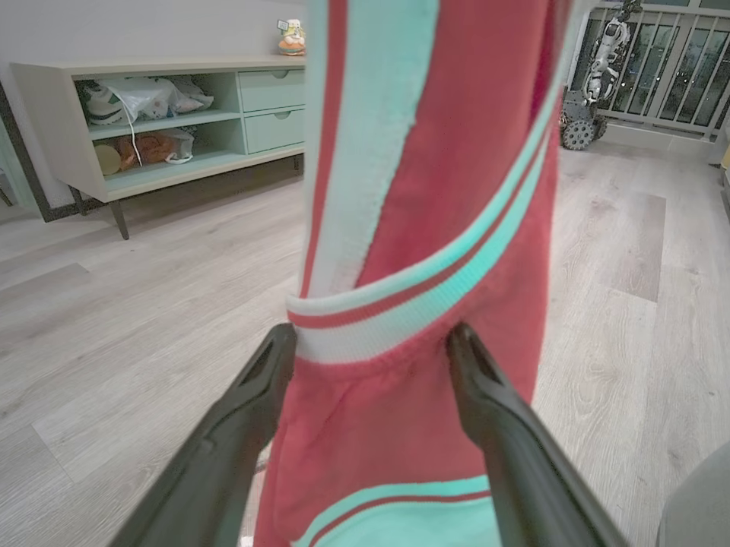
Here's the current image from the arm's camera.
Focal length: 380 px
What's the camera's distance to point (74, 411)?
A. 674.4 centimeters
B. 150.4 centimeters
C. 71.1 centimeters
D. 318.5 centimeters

C. 71.1 centimeters

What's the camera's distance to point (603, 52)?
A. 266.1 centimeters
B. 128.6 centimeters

A. 266.1 centimeters

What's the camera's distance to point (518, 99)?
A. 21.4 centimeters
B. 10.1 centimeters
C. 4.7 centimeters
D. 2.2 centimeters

B. 10.1 centimeters

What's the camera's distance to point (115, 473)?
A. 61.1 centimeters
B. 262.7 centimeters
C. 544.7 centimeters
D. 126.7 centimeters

A. 61.1 centimeters

